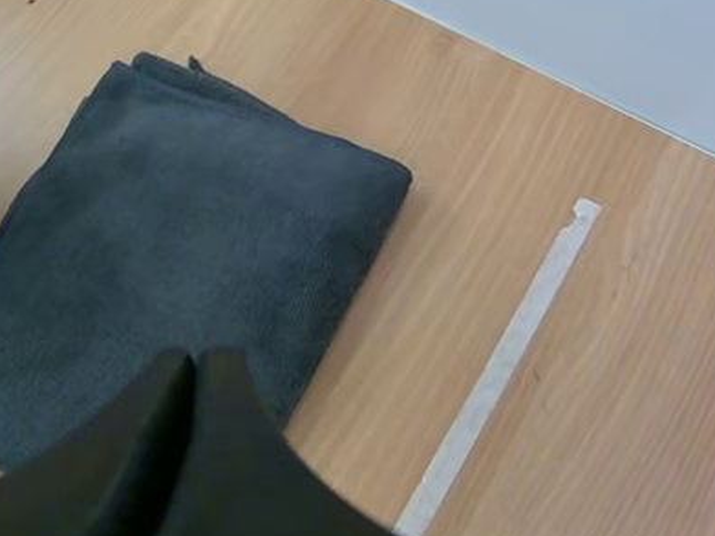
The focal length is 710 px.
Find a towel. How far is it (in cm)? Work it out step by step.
Location: (165, 251)
Edges: (6, 216), (309, 379)
Size in the image = sqrt((309 - 6)**2 + (379 - 216)**2) = 344 px
Actual size ~ 17.0 cm
Distance from the camera = focal length * actual size / size in the image = 710 * 17.0 / 344 = 35.1 cm
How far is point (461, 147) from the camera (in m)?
0.38
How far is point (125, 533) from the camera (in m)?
0.07
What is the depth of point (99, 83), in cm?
38.5
